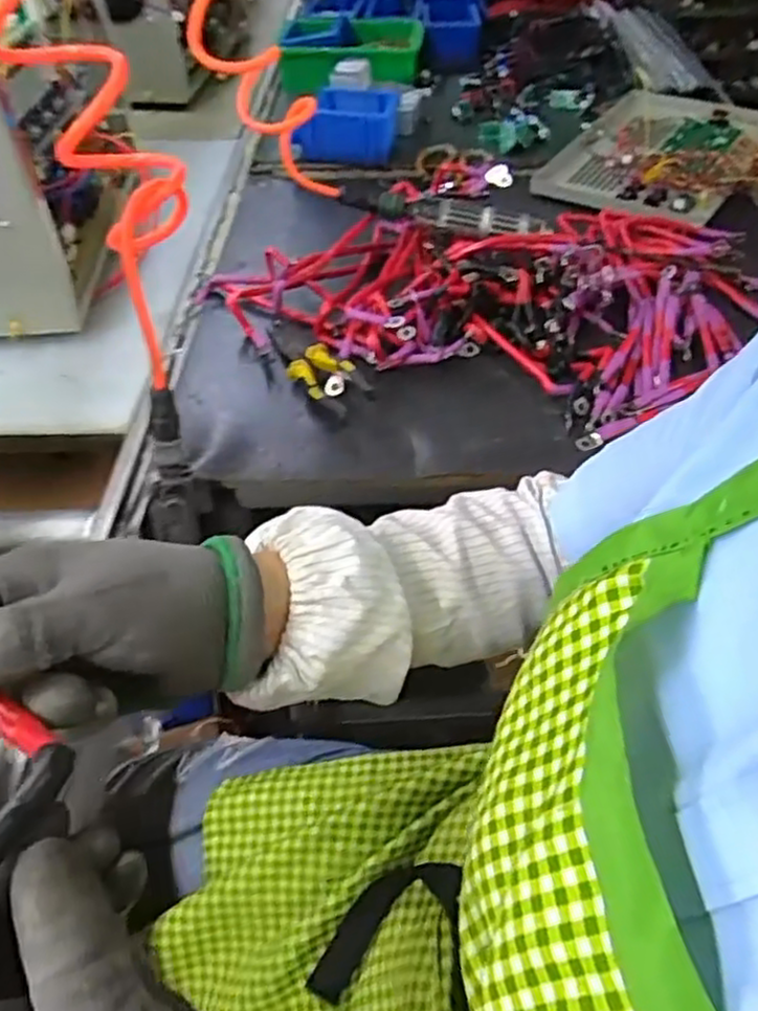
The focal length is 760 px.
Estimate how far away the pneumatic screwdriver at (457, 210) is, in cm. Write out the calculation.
Opposite edges: (344, 189), (541, 230)
Physical size across the line of sight ≈ 22.6 cm
Size in pixels = √((541 − 344)² + (230 − 189)²) = 201 px
Distance = focal length × physical size ÷ size in pixels = 760 × 22.6 ÷ 201 = 85.5 cm
